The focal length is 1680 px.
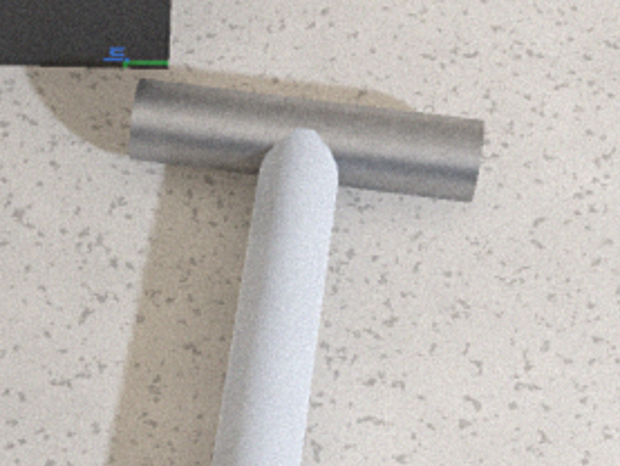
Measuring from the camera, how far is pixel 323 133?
538mm

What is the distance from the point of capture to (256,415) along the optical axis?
1.572 ft

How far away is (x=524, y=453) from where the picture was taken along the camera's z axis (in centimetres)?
50.8

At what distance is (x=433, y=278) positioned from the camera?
541 millimetres
